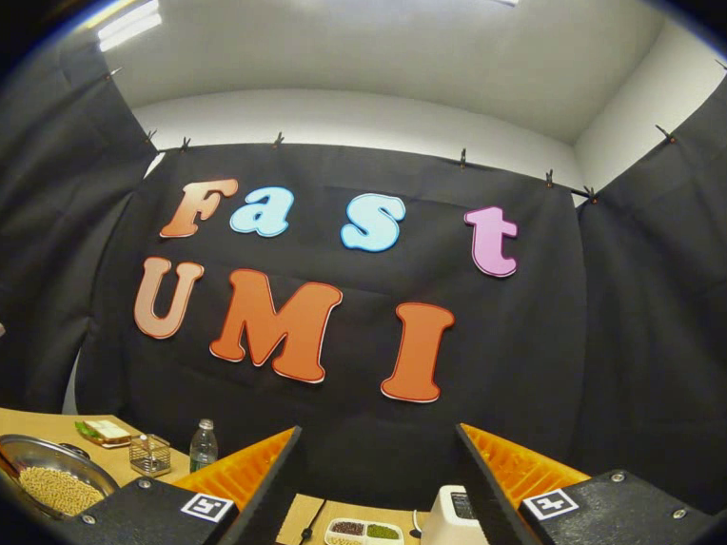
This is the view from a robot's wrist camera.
**What's the z-distance of the spot at (542, 293) from the camera (mm)? Leave out the unit.**
803

**What's the z-distance of the spot at (400, 348) from the camera (mm)? Leave out the unit.**
774

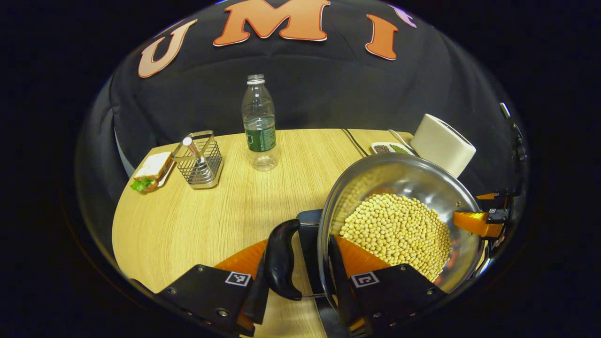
**What's the z-distance of the spot at (366, 172) from the camera (mm)? Leave out the unit.**
172

**What's the z-distance of the spot at (390, 227) from the camera (mm)? Leave out the unit.**
158

